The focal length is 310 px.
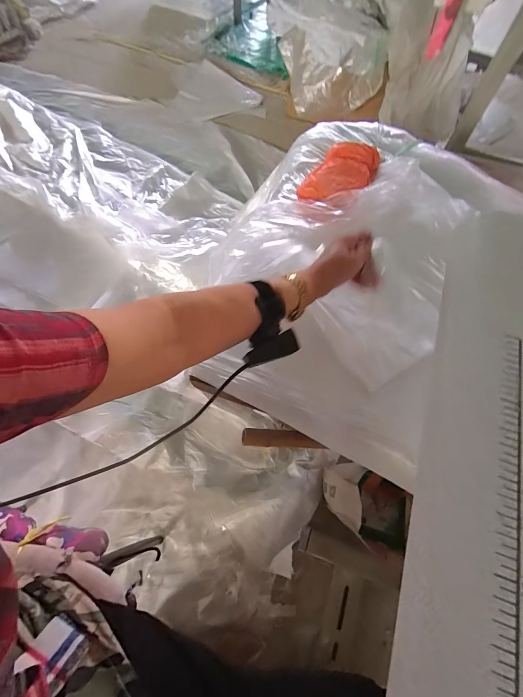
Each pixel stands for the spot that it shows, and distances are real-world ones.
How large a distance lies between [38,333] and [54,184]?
1.38 metres

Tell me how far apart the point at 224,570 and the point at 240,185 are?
1.25m

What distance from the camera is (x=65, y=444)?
827 millimetres

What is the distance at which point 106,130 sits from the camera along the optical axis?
1.37 meters

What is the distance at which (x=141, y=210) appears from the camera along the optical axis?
1.08m

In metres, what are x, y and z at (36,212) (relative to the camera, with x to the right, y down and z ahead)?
(-0.846, -0.513, 1.164)

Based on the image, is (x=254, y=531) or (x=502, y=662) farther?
(x=254, y=531)

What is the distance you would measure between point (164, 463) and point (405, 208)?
0.80 metres

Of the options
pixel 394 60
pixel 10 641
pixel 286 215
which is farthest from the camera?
pixel 394 60

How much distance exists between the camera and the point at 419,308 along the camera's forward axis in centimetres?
47.7

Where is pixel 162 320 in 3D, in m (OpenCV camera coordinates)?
(-0.087, -0.025, 0.272)

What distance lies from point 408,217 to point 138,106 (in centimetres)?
149.2

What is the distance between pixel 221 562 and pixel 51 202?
131.6 cm

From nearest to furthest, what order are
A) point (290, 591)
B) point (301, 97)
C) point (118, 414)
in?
point (290, 591) < point (118, 414) < point (301, 97)

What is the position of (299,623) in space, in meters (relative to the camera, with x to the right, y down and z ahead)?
(0.080, 0.587, 0.659)

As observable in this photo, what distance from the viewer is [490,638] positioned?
0.499 ft

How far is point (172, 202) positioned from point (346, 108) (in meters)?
0.79

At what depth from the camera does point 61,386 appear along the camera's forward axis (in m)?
0.19

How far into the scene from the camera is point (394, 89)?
116.5 cm

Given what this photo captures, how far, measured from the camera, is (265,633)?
2.133 feet

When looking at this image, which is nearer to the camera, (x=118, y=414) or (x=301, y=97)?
(x=118, y=414)

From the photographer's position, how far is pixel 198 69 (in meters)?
1.67

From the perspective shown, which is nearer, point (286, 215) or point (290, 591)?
point (286, 215)
